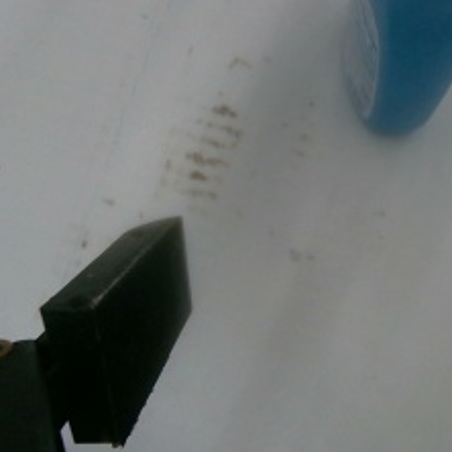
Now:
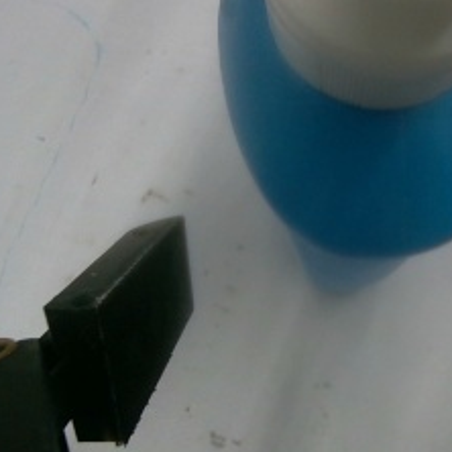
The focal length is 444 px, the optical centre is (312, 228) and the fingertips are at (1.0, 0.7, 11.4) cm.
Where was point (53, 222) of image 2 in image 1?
[158, 86]
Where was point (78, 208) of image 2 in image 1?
[177, 74]
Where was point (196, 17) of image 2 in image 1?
out of view
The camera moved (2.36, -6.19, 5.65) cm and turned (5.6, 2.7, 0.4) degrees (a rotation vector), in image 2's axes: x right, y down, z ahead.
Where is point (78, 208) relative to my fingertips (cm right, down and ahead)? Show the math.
In image 1: (177, 74)
Lens distortion: small
With the camera's turn undone = (177, 74) rotated by (-5.6, -2.7, -0.4) degrees = (157, 120)
Shift in y = 120 − 208 = -88 px
Pixels from centre = 120 − 228 = -108 px
Depth = (focal length × move down − pixels from centre × move ahead) ÷ shift = (444 × (-6.19) − (-108) × 5.65) ÷ (-88) = (-2748.36 − (-610.2)) ÷ (-88) = -2138.16 ÷ (-88) = 24.3 cm
Right of the camera = (x − centre x) × depth ÷ focal length = (78 − 312) × 24.3 ÷ 444 = -12.8 cm
Down from the camera = (y − centre y) × depth ÷ focal length = (208 − 228) × 24.3 ÷ 444 = -1.1 cm
Offset = (right, down, depth) − fingertips = (-12.8, -1.1, 24.3) − (1.0, 0.7, 11.4) = (-13.8, -1.8, 12.9) cm
Between the fingers? no
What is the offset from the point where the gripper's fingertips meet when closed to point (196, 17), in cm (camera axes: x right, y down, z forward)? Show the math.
In image 1: out of view, so can't triangulate
Depth by eye ≈ 25.3 cm
Right of the camera ≈ -6.6 cm
Down from the camera ≈ -12.2 cm
Offset = (right, down, depth) − fingertips = (-6.6, -12.2, 25.3) − (1.0, 0.7, 11.4) = (-7.6, -12.9, 13.9) cm
Between the fingers? no
